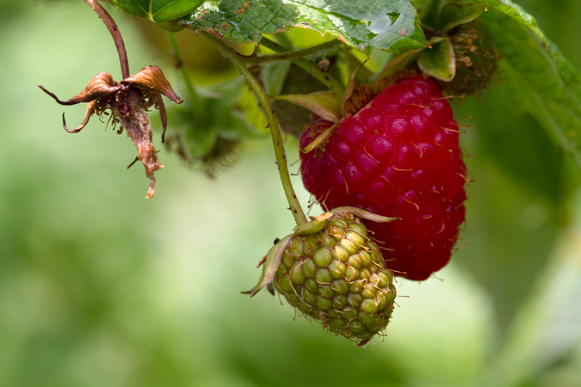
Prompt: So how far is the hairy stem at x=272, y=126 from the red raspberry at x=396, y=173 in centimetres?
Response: 1.6 cm.

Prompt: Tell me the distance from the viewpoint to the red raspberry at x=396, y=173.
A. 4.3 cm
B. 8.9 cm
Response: B

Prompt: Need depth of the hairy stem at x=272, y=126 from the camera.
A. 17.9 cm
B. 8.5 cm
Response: B

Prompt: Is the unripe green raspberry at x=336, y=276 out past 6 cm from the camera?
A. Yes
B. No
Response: A

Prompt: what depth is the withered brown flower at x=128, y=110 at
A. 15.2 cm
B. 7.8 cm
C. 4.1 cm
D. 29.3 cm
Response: B

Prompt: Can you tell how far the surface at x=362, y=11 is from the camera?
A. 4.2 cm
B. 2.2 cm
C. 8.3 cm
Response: C

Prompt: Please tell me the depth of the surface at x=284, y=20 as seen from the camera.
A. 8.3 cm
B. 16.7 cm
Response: A

